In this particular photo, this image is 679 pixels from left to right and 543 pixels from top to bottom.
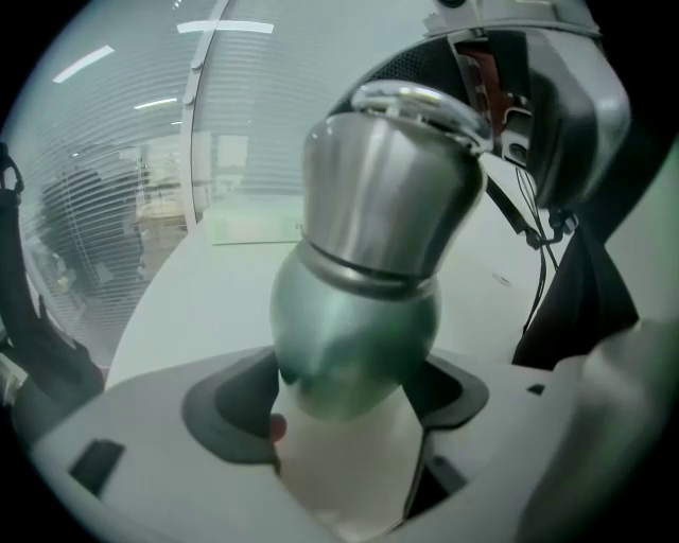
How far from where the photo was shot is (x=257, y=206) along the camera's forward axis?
0.277 metres

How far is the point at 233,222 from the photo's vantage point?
0.763 feet

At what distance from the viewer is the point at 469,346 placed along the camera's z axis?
157mm

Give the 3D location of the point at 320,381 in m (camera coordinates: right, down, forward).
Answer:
(-0.010, 0.054, 0.068)

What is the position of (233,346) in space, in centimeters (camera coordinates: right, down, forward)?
(-9.3, 6.7, 11.6)

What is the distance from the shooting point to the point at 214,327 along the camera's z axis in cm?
12.5

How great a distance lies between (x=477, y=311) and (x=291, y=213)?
14.35 inches

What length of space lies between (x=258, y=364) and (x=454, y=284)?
1.114 feet

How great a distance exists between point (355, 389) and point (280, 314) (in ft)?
0.172

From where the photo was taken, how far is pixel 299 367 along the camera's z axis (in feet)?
0.229

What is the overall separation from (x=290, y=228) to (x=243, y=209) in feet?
0.296

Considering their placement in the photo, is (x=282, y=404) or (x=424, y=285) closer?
(x=424, y=285)

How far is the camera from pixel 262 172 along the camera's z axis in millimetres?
400

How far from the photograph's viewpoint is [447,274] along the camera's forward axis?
312 mm

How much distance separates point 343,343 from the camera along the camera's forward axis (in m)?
0.056

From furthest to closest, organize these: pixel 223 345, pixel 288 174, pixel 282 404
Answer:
pixel 288 174 > pixel 223 345 > pixel 282 404

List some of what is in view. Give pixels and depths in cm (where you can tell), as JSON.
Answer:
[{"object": "silver screw lid", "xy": [392, 196]}, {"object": "travel cup", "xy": [355, 323], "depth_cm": 5.5}]

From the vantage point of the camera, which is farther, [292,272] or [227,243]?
[227,243]
